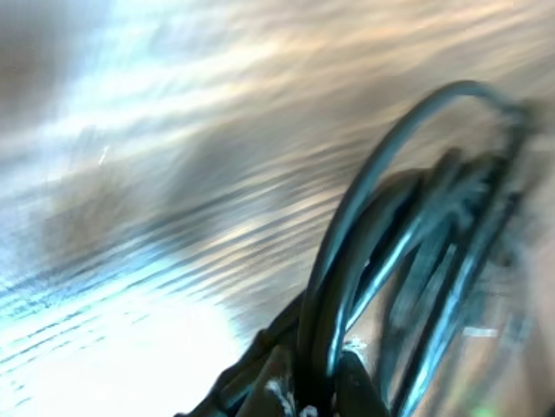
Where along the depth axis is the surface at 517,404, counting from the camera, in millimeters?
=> Approximately 333 millimeters
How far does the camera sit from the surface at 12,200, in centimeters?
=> Approximately 13.3 centimeters
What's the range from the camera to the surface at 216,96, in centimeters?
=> Approximately 15.1 centimeters
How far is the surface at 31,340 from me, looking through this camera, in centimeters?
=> Approximately 14.8 centimeters
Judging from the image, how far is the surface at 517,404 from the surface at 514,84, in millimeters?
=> Approximately 237 millimeters
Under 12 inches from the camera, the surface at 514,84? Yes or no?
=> Yes
